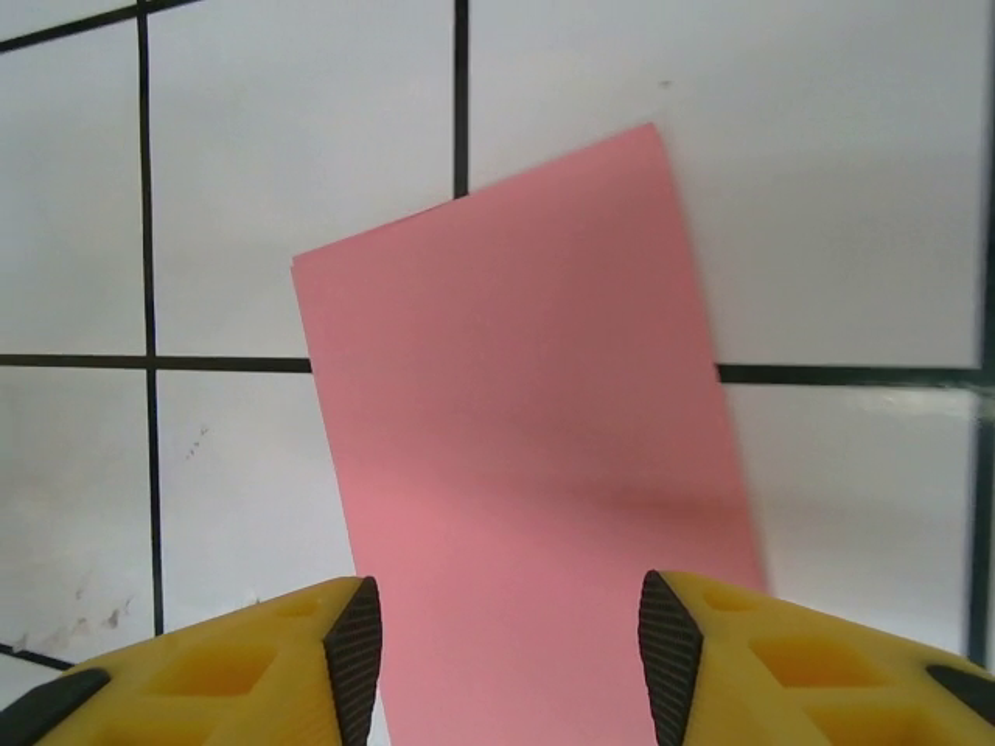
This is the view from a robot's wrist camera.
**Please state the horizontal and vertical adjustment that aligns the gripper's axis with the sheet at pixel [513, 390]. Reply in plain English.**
Needs 0.1cm right and 0.9cm up to point at the sheet.

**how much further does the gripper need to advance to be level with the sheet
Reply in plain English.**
The sheet is 5.3cm ahead.

